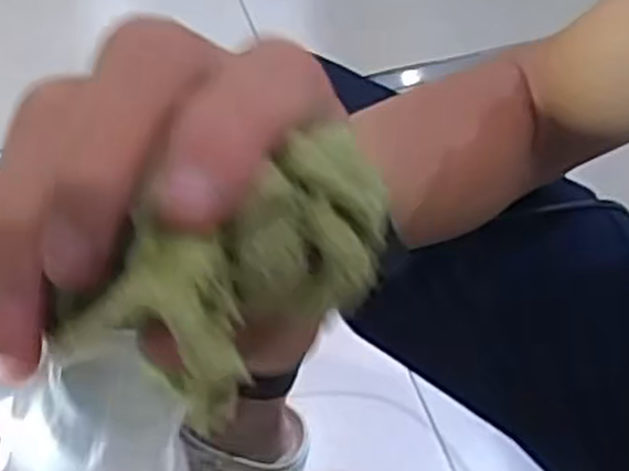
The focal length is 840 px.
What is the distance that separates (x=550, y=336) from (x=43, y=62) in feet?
3.530

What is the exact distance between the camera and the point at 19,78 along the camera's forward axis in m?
1.302

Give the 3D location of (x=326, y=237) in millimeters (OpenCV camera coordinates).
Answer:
(2, 0, 151)

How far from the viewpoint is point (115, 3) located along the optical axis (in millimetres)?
1352

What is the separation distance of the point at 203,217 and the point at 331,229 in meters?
0.024

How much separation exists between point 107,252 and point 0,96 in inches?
48.80

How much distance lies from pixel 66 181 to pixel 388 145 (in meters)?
0.212

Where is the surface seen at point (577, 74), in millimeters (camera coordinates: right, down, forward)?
(115, -71, 370)

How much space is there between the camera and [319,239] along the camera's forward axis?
150 millimetres

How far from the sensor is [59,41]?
1.353m

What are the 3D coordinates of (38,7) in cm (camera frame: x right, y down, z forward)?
(-45.1, -37.4, 132.4)

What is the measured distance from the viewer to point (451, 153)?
1.162ft

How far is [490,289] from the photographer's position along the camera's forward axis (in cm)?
47.1

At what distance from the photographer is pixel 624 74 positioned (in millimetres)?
354

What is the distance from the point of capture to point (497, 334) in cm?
47.5

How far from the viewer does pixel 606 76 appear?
0.359m

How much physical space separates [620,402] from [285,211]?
0.399 meters
